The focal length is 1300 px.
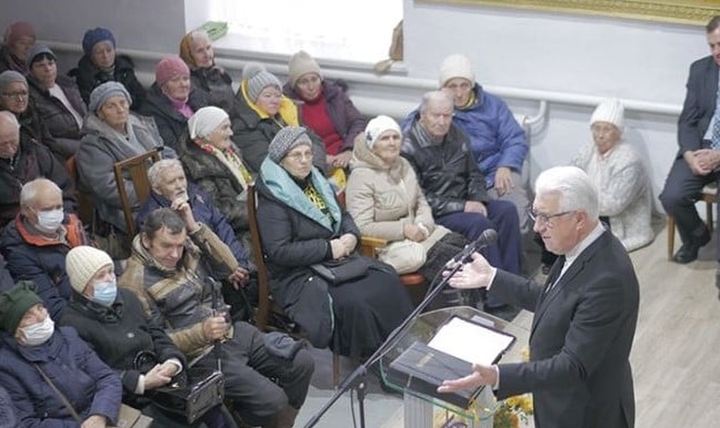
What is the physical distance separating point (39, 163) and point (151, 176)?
25.2 inches

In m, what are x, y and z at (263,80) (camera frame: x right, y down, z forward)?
(-0.51, -0.71, 6.91)

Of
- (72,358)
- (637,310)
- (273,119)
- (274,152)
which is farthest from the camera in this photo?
(273,119)

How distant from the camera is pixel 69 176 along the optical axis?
6258mm

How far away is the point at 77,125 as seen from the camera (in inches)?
284

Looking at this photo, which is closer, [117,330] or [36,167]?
[117,330]

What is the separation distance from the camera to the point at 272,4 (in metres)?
8.27

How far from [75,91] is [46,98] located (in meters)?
0.47

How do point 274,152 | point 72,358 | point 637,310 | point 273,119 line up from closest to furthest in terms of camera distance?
point 637,310, point 72,358, point 274,152, point 273,119

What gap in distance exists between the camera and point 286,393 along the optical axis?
17.8ft

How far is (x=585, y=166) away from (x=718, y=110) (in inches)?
30.6

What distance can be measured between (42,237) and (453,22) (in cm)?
299

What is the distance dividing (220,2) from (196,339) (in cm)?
366

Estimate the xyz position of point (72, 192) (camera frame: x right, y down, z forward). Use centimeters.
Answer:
(-138, -10, 620)

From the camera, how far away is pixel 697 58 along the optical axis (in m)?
6.98

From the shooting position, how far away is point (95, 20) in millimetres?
8438

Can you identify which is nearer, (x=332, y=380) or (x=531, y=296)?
(x=531, y=296)

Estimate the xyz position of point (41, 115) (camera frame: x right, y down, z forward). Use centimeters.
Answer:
(-173, -54, 703)

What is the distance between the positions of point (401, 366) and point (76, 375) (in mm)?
1554

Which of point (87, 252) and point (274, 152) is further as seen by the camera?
point (274, 152)

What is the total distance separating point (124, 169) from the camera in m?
6.05

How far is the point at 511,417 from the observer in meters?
4.37

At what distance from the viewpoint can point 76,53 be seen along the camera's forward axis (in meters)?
8.46
